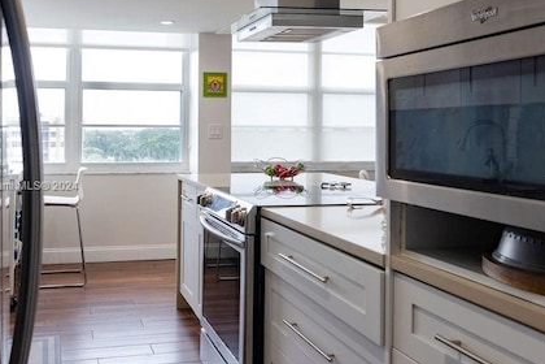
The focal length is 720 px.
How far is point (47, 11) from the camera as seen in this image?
17.2 feet

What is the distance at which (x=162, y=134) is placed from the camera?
675cm

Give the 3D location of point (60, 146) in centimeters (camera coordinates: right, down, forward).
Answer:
(-186, -31, 650)

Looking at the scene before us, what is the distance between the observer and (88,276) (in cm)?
586

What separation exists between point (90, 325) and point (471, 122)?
11.4 feet

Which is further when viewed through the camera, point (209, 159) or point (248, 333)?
point (209, 159)

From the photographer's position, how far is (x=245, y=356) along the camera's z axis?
2713 millimetres

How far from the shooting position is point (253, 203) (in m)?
2.81

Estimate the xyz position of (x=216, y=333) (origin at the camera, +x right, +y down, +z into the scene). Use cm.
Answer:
(-25, 67, 320)

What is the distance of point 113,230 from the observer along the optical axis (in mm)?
6534

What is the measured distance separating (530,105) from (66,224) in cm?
568

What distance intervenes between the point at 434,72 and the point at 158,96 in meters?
5.49

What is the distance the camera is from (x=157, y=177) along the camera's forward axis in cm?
662

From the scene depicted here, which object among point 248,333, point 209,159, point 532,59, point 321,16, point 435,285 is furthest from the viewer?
point 209,159

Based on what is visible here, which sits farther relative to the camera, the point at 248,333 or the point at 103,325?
the point at 103,325

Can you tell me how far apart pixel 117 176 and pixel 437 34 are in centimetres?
540

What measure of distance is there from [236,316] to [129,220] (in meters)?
3.90

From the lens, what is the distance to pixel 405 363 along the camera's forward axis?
62.7 inches

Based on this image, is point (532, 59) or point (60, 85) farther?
point (60, 85)

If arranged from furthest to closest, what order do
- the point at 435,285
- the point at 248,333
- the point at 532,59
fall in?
the point at 248,333, the point at 435,285, the point at 532,59

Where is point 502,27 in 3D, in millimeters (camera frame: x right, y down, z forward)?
(391, -262, 1205)

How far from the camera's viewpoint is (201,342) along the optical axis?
11.6 feet

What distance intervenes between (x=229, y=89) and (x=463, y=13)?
197 inches
